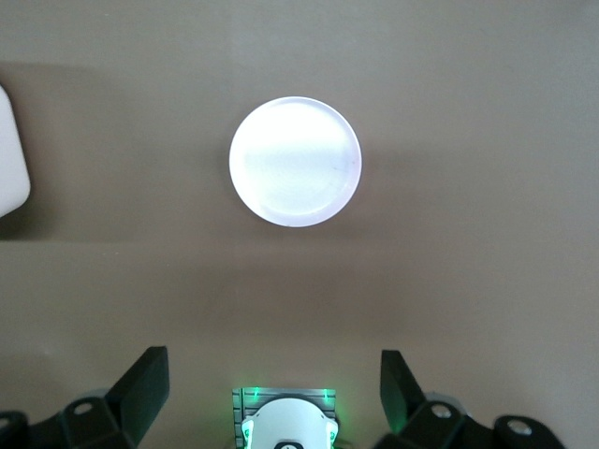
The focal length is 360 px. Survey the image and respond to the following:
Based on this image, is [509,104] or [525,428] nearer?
[525,428]

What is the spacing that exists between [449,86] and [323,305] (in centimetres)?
38.5

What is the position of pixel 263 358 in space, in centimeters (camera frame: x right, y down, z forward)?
(-7.0, 24.1, 65.8)

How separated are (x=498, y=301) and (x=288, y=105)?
1.553ft

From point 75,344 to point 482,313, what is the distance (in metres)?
0.725

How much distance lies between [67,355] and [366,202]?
1.980ft

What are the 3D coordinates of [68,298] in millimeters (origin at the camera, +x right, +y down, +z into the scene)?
(-399, 124, 615)

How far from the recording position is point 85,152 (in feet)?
1.722

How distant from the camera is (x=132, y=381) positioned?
0.398 ft

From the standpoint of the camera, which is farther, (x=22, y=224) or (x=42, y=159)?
(x=22, y=224)

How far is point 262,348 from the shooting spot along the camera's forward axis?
64.9 centimetres

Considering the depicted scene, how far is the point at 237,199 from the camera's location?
550mm

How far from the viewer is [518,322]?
627mm

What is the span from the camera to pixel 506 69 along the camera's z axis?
1.581 feet

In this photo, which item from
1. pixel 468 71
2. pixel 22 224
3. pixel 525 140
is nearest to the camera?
pixel 468 71

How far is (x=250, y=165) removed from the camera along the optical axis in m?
0.526

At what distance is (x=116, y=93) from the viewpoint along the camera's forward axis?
495mm
